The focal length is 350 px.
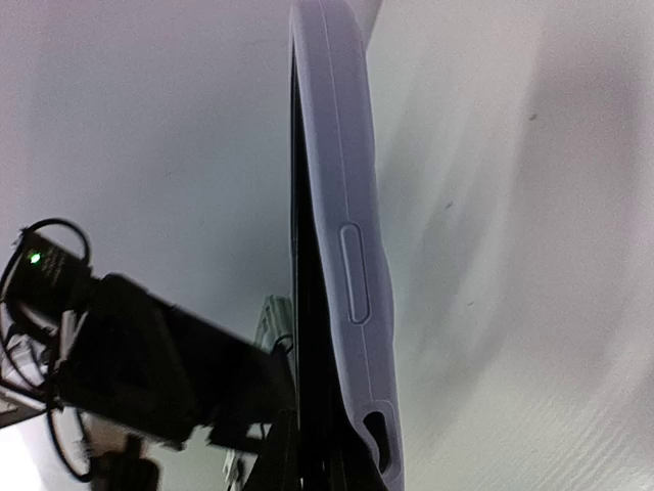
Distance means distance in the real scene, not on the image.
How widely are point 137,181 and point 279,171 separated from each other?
8.41 inches

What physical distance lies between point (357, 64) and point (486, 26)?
9.03 inches

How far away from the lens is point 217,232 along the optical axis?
1.728ft

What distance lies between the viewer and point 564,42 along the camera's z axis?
14.2 cm

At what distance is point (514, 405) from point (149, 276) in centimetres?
54.2

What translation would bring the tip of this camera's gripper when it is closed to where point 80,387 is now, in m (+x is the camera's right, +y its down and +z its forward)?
(-0.101, 0.008, 0.024)

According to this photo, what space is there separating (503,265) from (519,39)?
149 millimetres

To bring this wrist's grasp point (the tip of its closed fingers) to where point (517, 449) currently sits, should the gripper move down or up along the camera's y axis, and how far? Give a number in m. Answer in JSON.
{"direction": "down", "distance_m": 0.051}

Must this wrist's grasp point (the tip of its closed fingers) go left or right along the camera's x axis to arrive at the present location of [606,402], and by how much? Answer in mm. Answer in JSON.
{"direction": "right", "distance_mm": 120}

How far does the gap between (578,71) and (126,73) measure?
19.90 inches

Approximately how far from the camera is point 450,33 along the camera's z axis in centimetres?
25.5

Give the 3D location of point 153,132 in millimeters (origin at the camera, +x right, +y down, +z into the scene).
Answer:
(-234, -161, 442)

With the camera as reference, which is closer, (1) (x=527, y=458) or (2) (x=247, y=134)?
(1) (x=527, y=458)

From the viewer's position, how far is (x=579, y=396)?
0.116 metres

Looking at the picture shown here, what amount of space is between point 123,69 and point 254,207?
28.7 cm

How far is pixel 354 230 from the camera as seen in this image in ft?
0.216

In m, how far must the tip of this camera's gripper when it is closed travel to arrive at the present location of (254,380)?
0.101

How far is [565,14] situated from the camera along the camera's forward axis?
0.140 metres

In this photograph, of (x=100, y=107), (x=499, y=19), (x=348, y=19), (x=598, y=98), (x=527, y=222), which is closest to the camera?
(x=348, y=19)

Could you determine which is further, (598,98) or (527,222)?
(527,222)

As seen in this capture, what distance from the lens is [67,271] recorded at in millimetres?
186

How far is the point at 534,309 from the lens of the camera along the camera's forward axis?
153mm

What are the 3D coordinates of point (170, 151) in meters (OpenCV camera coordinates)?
(-0.213, -0.135, 0.460)

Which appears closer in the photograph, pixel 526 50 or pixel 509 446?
pixel 509 446

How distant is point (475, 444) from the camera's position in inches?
6.51

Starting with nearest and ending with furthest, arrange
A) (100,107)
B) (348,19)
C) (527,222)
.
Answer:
(348,19), (527,222), (100,107)

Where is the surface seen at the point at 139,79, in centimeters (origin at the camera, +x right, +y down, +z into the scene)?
(-25.0, -23.1, 40.7)
